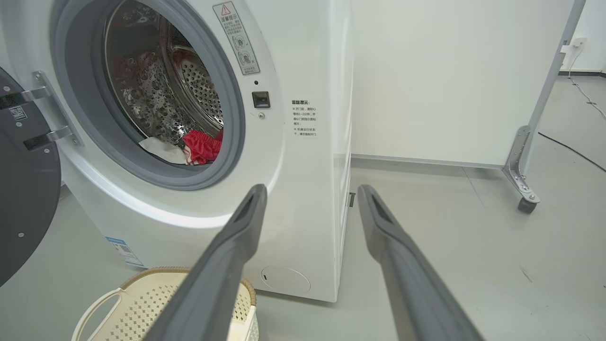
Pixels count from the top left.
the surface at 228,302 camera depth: 7.0 cm
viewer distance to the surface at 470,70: 65.8 cm
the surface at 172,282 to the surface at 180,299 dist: 50.6 cm
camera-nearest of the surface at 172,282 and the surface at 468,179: the surface at 172,282
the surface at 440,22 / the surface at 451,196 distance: 52.9 cm
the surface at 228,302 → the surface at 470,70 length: 85.7 cm
